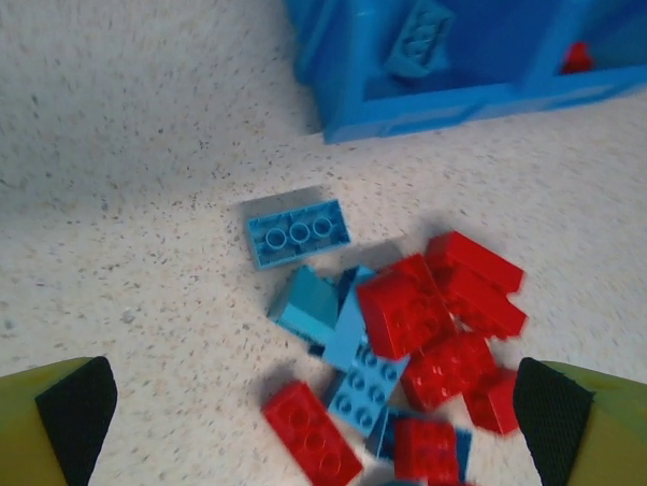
Operator: If you slide a card upward over the picture from the bottom, which of the red lego near (298, 416) or the light blue lego near (283, 238) disappears later?
[1] the light blue lego
[2] the red lego
Robot: 1
Operator: If this image loads line by line from the bottom up, which of the light blue lego near (283, 238) or the red lego near (298, 416) appears on screen first?
[1] the light blue lego
[2] the red lego
Robot: 2
